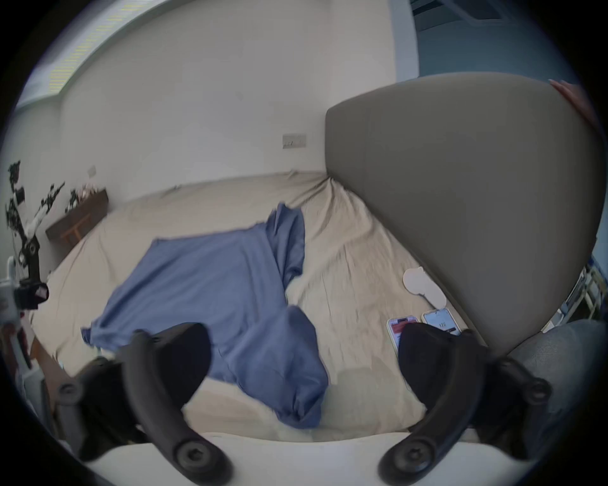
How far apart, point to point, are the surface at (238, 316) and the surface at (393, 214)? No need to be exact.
Roughly 21 in in a straight line.

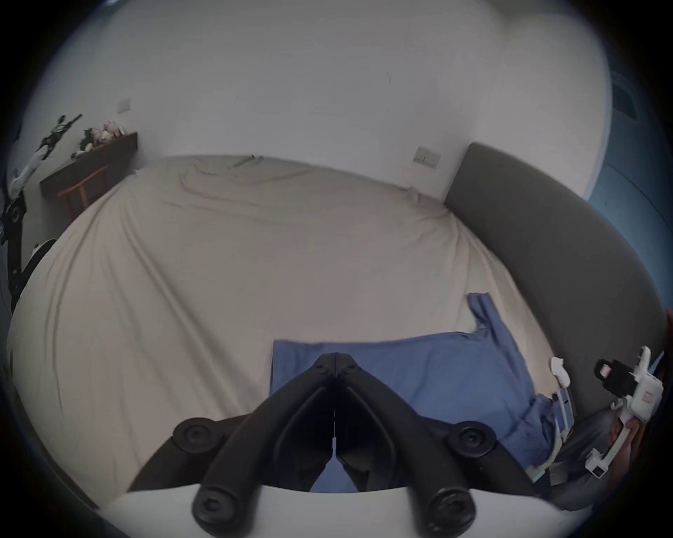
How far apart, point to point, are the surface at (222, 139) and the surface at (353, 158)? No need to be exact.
Roughly 32 in in a straight line.

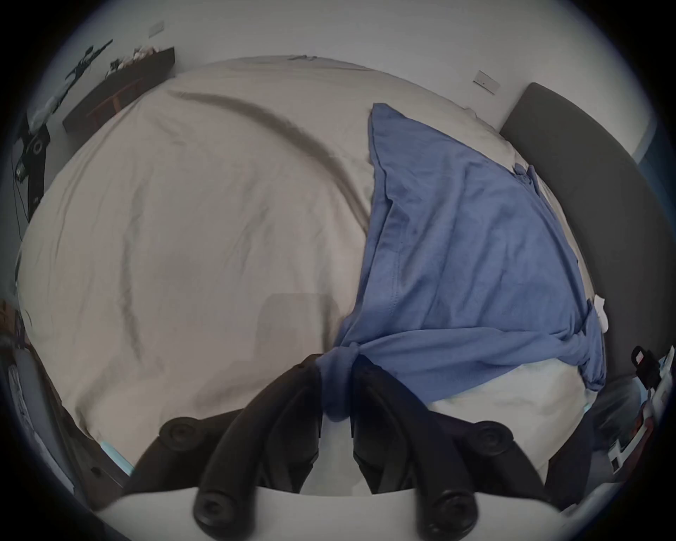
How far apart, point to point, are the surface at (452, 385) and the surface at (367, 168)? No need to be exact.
Roughly 10 in in a straight line.

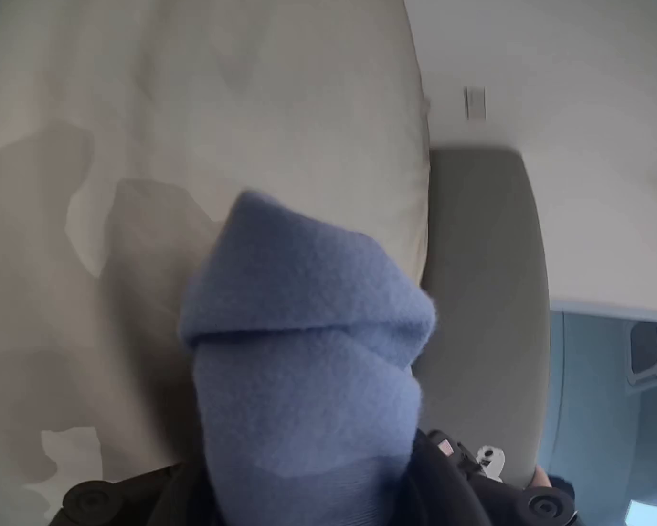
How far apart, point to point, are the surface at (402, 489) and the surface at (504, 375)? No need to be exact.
Roughly 34 in in a straight line.

